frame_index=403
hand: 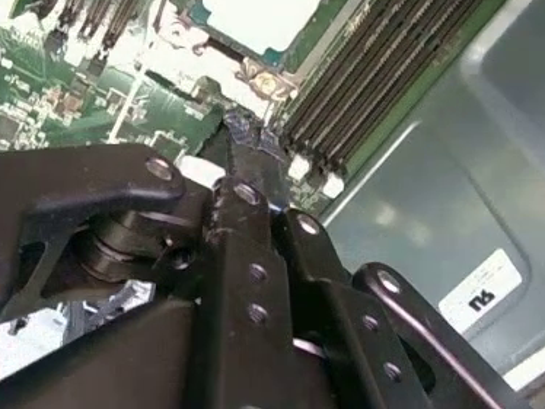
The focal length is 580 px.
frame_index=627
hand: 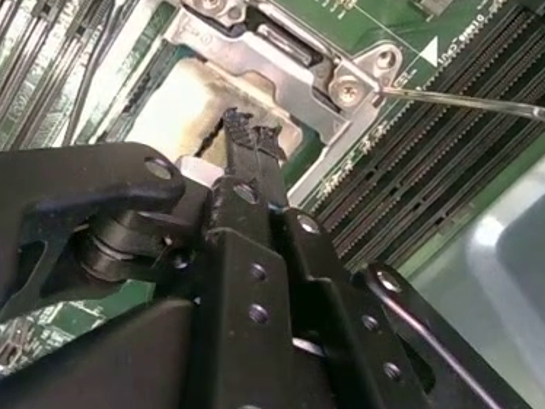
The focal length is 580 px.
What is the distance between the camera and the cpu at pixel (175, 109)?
15.9 cm
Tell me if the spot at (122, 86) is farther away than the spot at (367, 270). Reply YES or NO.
YES
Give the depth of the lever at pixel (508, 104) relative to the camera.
17.6 cm
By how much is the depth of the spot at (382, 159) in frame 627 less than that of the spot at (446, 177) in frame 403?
5.8 cm
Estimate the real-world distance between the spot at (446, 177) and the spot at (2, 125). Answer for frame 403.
20.5 cm
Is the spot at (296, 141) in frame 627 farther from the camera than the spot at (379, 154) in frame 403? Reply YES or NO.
NO
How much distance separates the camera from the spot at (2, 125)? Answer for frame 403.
26.9 cm
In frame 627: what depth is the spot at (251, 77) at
15.8 cm
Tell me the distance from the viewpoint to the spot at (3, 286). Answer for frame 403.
6.7 cm
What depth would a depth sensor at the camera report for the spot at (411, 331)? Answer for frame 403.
11.2 cm
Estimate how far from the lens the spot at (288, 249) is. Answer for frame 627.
11.8 cm
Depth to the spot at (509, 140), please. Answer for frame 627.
18.4 cm
